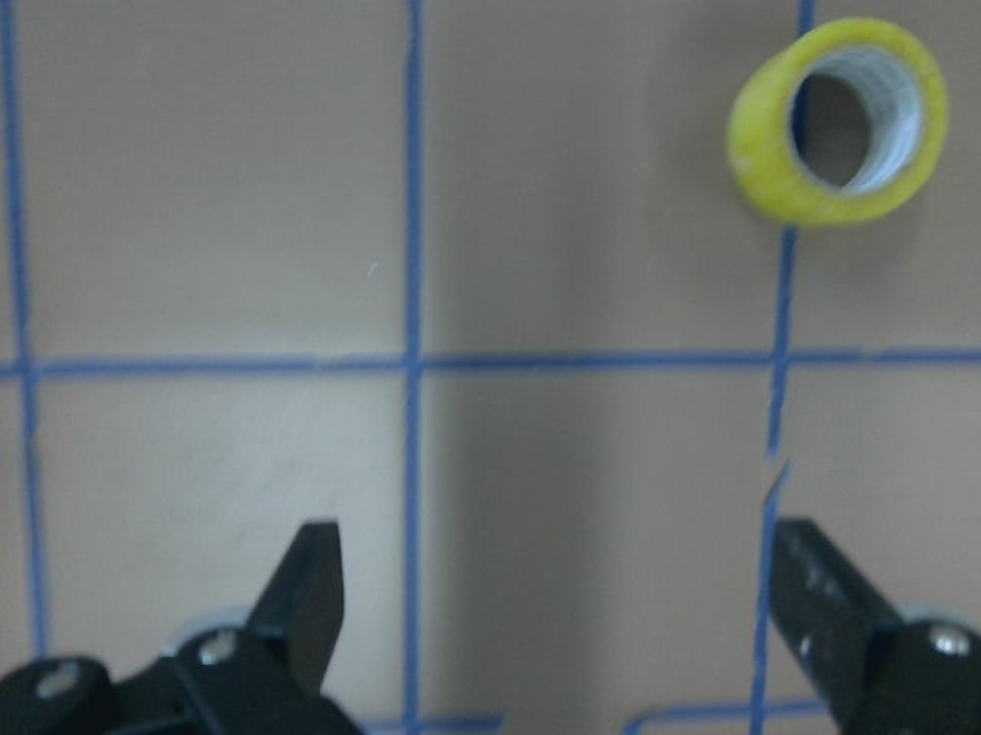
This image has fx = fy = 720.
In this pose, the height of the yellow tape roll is 2.0 in.
